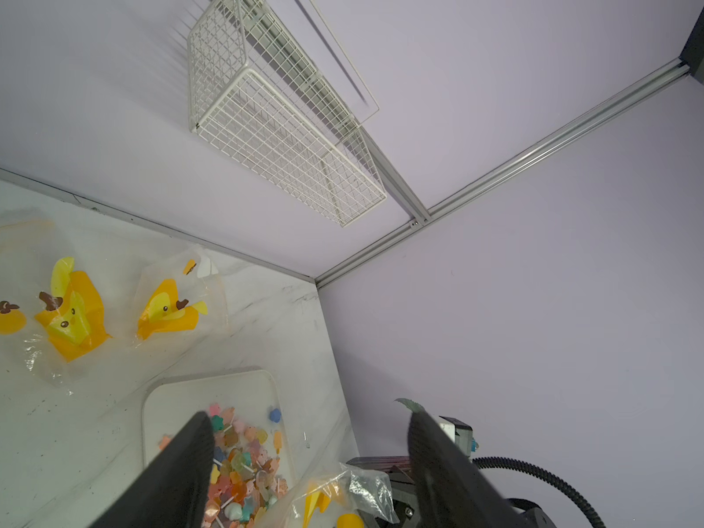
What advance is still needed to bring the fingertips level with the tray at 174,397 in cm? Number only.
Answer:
25.5
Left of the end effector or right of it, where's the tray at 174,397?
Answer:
left
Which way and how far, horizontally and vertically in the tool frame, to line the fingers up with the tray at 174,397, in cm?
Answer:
left: 21.8, down: 29.4
